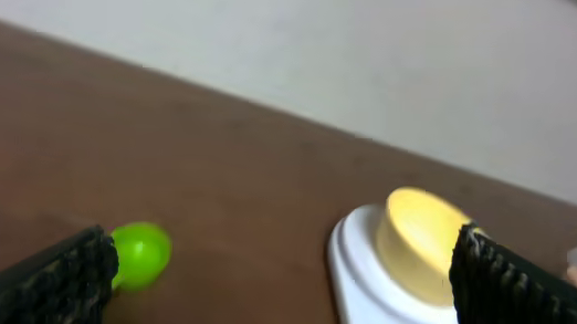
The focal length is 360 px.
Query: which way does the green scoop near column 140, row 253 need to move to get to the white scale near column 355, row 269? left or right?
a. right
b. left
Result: a. right
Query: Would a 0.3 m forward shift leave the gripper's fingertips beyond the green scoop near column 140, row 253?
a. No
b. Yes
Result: b. Yes
